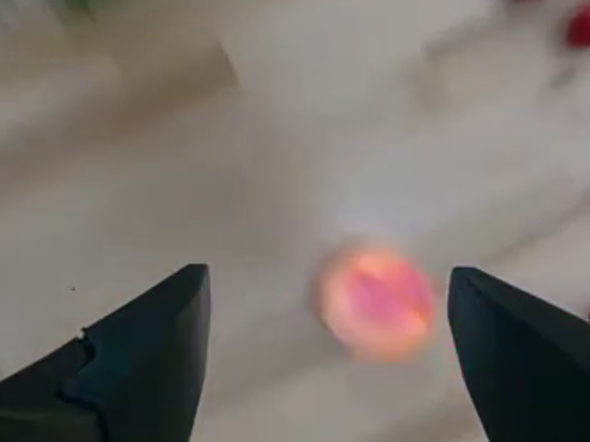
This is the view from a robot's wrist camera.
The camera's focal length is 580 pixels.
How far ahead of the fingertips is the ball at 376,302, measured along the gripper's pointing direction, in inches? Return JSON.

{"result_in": 6.7}

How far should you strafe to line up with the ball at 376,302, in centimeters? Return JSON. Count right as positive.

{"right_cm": 4.1}

